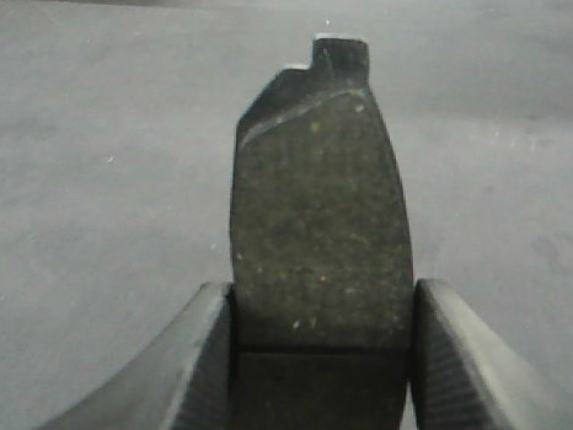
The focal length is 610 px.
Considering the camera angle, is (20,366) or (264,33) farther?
(264,33)

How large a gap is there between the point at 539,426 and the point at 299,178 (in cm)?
6.5

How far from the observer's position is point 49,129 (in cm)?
66.8

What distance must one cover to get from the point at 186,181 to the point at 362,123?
47.0cm

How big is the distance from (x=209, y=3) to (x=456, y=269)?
67.7cm

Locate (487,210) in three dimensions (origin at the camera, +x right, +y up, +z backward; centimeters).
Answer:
(17.4, 0.4, -51.8)

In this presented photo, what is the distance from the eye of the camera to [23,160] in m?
0.621

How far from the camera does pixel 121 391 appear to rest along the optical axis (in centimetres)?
8.1

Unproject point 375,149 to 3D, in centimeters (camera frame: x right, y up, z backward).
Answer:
(1.7, 1.3, -11.7)

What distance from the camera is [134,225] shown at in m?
0.526

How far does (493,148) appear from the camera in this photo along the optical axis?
23.52 inches

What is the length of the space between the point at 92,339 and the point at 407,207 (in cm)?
27.2

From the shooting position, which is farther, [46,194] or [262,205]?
[46,194]

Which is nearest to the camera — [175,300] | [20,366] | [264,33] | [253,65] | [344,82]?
[344,82]

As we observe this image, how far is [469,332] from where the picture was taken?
3.76 inches

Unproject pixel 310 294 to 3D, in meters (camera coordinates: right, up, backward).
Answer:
(0.005, -0.016, -0.121)

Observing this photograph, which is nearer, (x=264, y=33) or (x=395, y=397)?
(x=395, y=397)

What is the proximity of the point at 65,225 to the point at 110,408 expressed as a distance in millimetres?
484

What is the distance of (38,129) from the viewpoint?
2.195 feet

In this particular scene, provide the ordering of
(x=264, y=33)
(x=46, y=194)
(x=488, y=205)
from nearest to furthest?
1. (x=488, y=205)
2. (x=46, y=194)
3. (x=264, y=33)

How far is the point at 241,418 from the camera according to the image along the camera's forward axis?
0.420ft

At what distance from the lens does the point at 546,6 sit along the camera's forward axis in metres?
0.892

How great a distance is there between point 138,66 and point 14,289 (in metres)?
0.399
